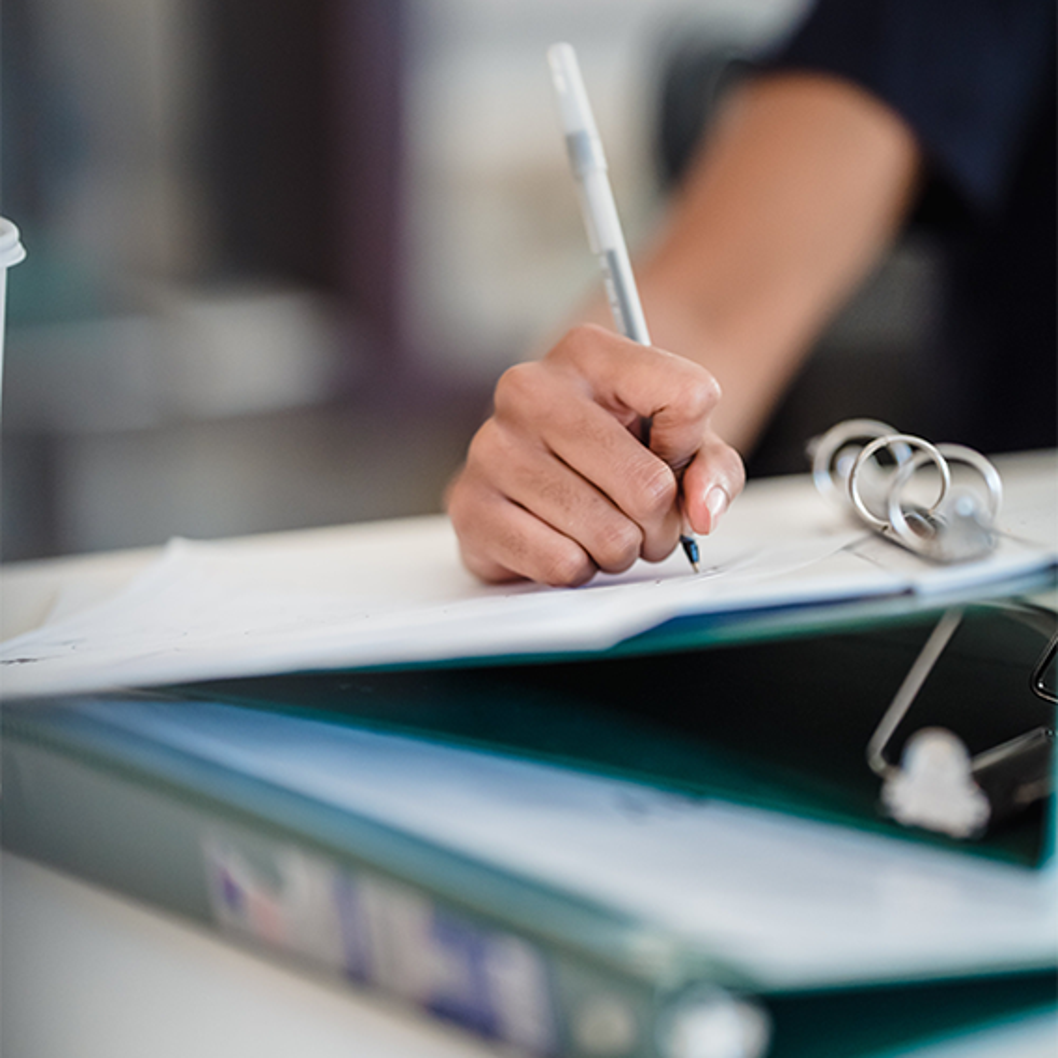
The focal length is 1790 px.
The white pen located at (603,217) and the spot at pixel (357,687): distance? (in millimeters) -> About 155 mm
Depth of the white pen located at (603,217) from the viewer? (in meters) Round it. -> About 0.49 m
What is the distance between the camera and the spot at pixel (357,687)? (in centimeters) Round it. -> About 42 cm
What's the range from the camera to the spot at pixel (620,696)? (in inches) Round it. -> About 16 in
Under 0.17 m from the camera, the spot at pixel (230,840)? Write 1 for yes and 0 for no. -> 0
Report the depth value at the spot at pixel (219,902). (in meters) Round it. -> About 0.39 m
